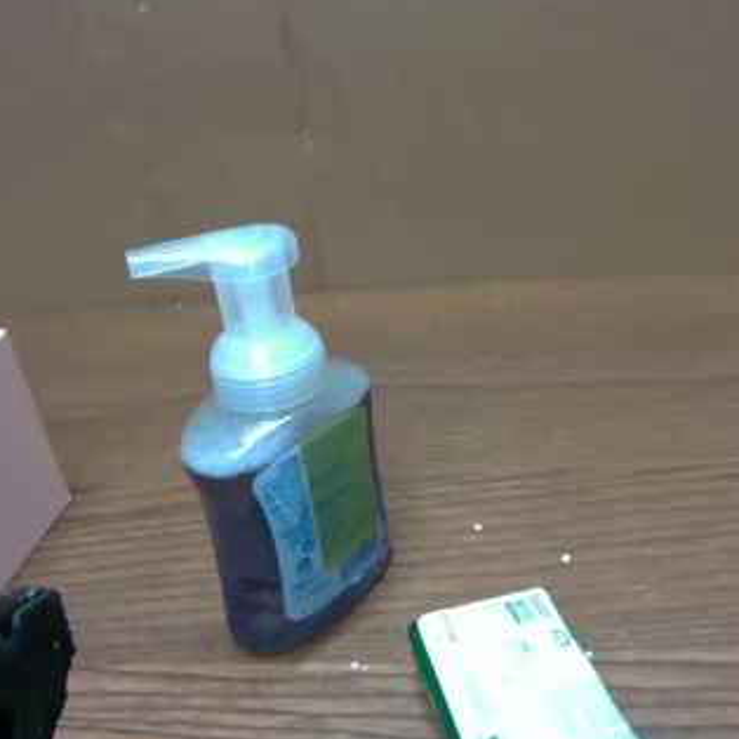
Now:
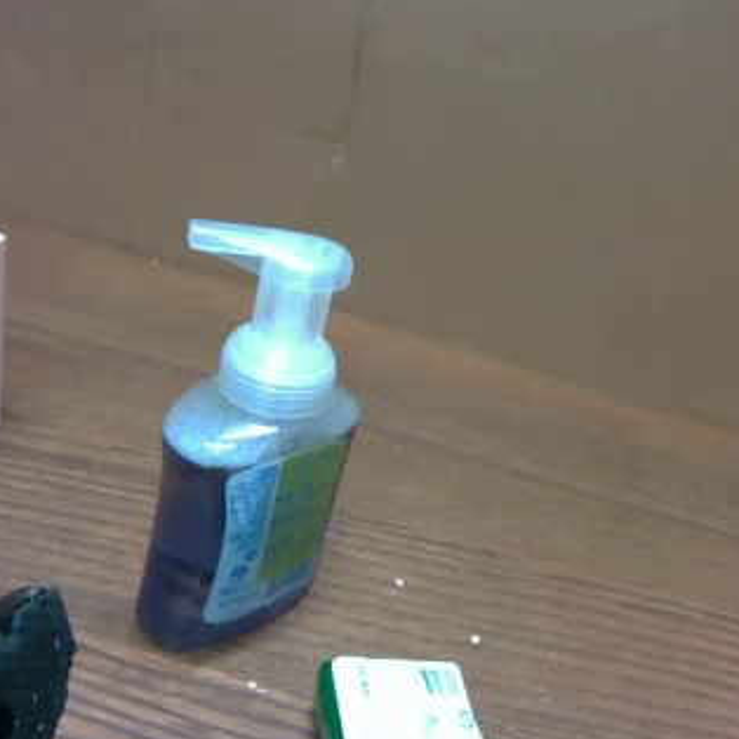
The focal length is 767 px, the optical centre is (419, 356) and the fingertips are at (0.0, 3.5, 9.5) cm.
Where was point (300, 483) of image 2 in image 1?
[329, 464]
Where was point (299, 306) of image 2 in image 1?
[262, 296]
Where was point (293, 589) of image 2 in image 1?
[371, 565]
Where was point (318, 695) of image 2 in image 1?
[415, 656]
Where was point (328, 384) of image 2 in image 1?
[319, 360]
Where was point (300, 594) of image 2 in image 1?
[381, 567]
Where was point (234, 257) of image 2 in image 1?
[181, 273]
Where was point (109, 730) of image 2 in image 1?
out of view
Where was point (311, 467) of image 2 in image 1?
[334, 445]
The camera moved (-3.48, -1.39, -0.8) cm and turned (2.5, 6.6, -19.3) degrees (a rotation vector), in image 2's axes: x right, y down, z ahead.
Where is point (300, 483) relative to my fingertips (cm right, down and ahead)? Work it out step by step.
Same point in image 1: (329, 464)
Lens distortion: small
With the camera's turn undone = (329, 464) rotated by (-2.5, -6.6, 19.3) degrees = (201, 449)
Shift in x = 201 − 300 = -99 px
Pixels from centre = 201 − 419 = -218 px
Depth = (focal length × move right − pixels from centre × move ahead) / shift = (767 × (-3.48) − (-218) × (-0.8)) / (-99) = (-2669.16 − 174.4) / (-99) = -2843.56 / (-99) = 28.7 cm
Right of the camera = (x − centre x) × depth / focal length = (300 − 419) × 28.7 / 767 = -4.5 cm
Down from the camera = (y − centre y) × depth / focal length = (483 − 356) × 28.7 / 767 = 4.8 cm
Offset = (right, down, depth) − fingertips = (-4.5, 4.8, 28.7) − (0.0, 3.5, 9.5) = (-4.5, 1.3, 19.2) cm
Between the fingers? no
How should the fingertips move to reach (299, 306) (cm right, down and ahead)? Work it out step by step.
Same point in image 1: (262, 296)
Lens distortion: small
With the camera's turn undone = (262, 296) rotated by (-2.5, -6.6, 19.3) degrees = (194, 263)
Shift in x = 194 − 299 = -105 px
Pixels from centre = 194 − 419 = -225 px
Depth = (focal length × move right − pixels from centre × move ahead) / shift = (767 × (-3.48) − (-225) × (-0.8)) / (-105) = (-2669.16 − 180) / (-105) = -2849.16 / (-105) = 27.1 cm
Right of the camera = (x − centre x) × depth / focal length = (299 − 419) × 27.1 / 767 = -4.2 cm
Down from the camera = (y − centre y) × depth / focal length = (306 − 356) × 27.1 / 767 = -1.8 cm
Offset = (right, down, depth) − fingertips = (-4.2, -1.8, 27.1) − (0.0, 3.5, 9.5) = (-4.2, -5.3, 17.6) cm
Between the fingers? no
